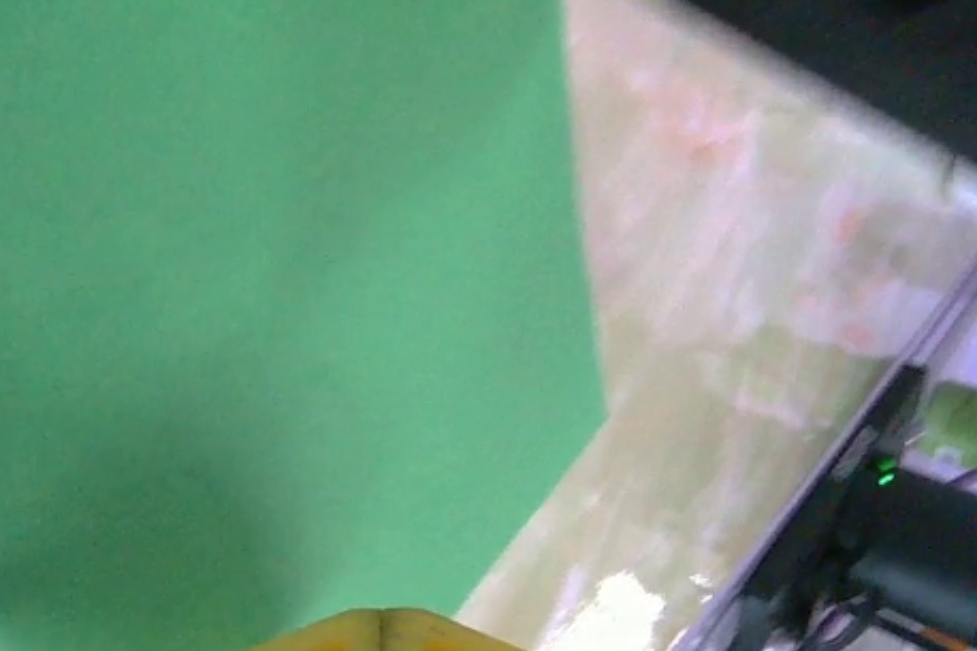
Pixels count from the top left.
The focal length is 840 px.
Which way should I jog the tool to line it up with the green sheet at (133, 178), left or right?

left

vertical gripper-frame offset to the green sheet at (133, 178)? Roughly is fine. Don't use digits.

five centimetres up

